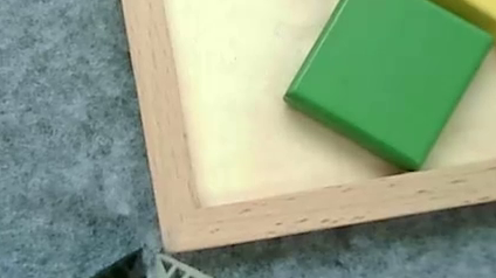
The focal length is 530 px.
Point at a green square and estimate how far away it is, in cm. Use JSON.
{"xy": [386, 73], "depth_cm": 11.8}
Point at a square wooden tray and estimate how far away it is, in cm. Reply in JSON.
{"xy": [228, 0], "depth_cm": 13.1}
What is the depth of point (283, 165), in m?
0.127
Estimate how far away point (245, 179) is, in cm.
12.8
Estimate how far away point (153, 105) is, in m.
0.128
